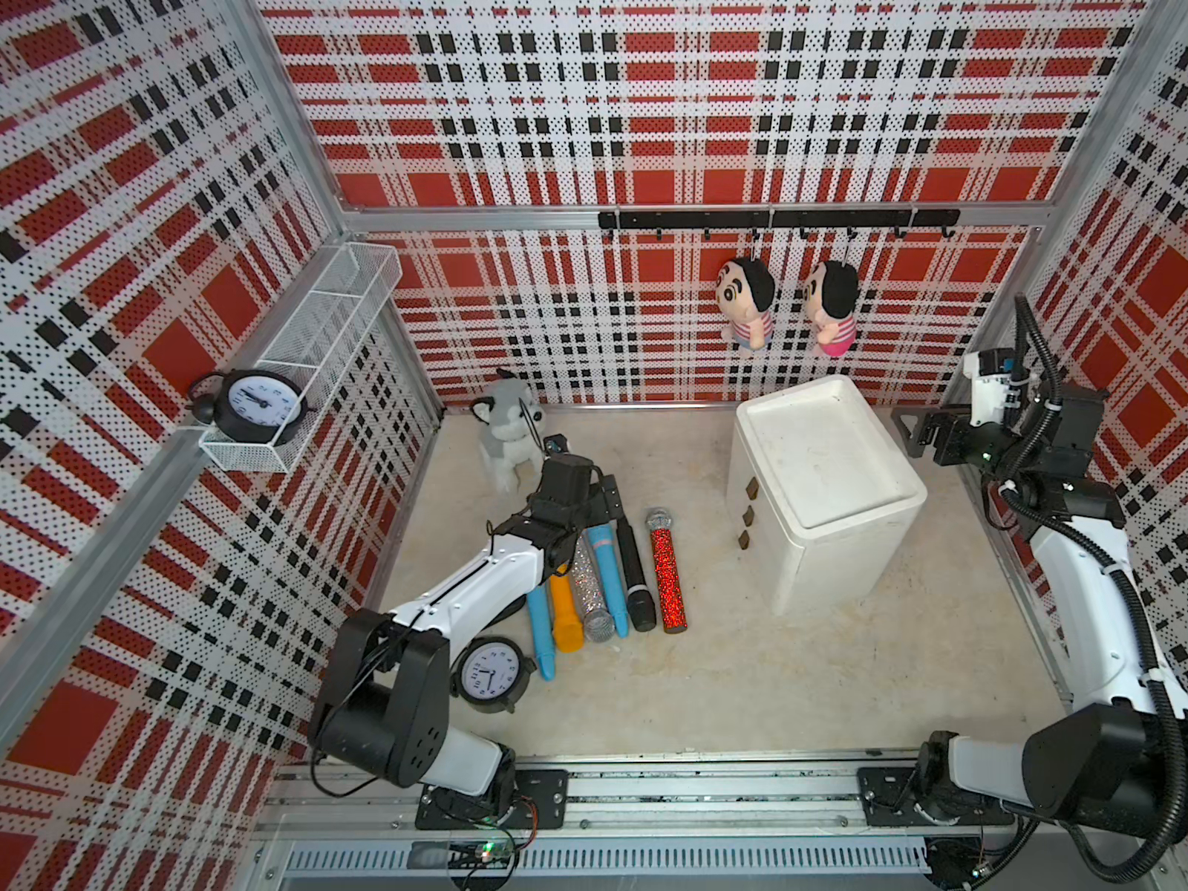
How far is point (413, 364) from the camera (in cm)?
114.3
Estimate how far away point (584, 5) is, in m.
0.713
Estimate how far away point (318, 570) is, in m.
0.872
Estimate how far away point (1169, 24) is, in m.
0.712
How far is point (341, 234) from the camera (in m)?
0.906
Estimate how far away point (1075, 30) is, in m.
0.740
